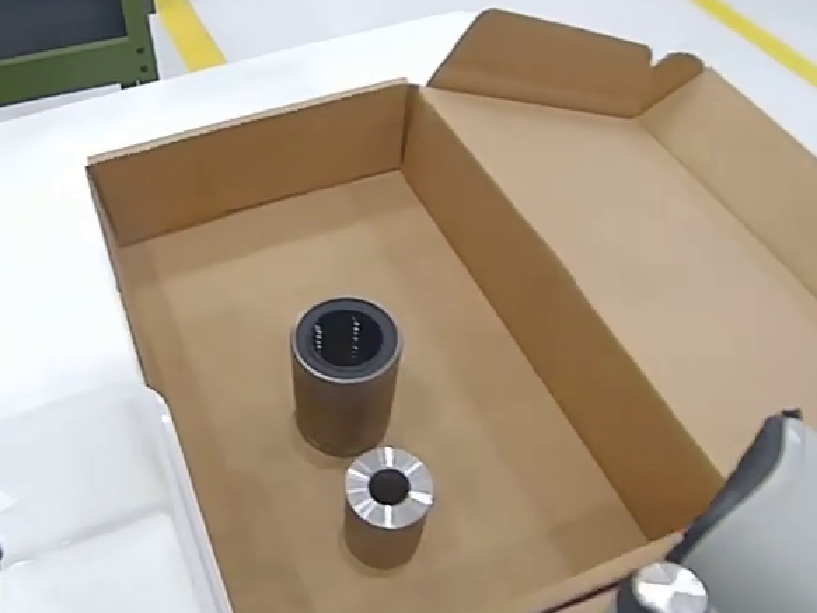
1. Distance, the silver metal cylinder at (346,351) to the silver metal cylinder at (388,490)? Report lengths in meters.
0.076m.
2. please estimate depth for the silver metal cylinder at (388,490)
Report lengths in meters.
0.297m.
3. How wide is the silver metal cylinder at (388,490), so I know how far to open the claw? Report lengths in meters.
0.036m.
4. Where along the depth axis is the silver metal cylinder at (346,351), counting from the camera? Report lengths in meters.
0.335m.
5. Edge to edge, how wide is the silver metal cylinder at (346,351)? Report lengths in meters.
0.046m.
